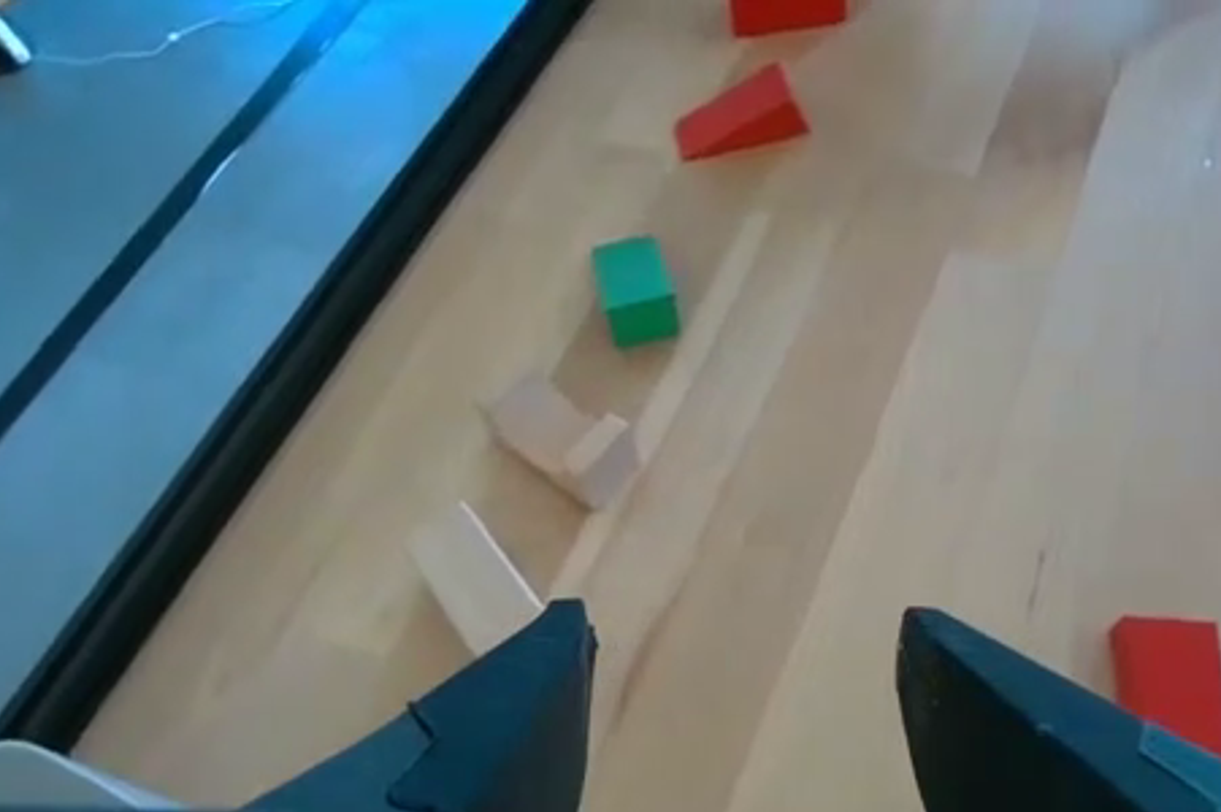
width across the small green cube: 0.034 meters
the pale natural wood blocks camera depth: 0.364 meters
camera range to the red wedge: 0.441 meters
